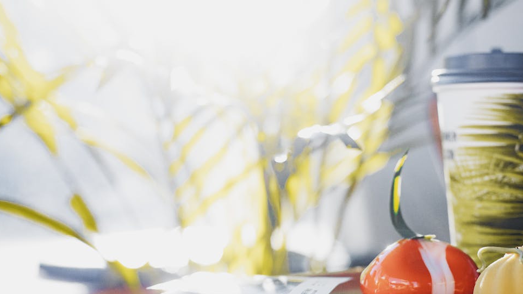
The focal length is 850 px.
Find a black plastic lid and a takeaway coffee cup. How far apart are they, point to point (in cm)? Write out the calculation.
Black plastic lid: pixel (500, 69), depth ≈ 56.9 cm
Takeaway coffee cup: pixel (500, 145), depth ≈ 57.7 cm
Offset across the image ≈ 5.1 cm
Depth offset = 57.7 - 56.9 = 0.8 cm
Distance = sqrt(offset across the image^2 + depth offset^2) = sqrt(5.1^2 + 0.8^2) = 5.2 cm
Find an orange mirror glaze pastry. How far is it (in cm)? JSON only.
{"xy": [419, 278], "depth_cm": 51.4}
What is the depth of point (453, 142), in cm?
59.9
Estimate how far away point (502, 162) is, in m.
0.579
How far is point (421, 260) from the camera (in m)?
0.522
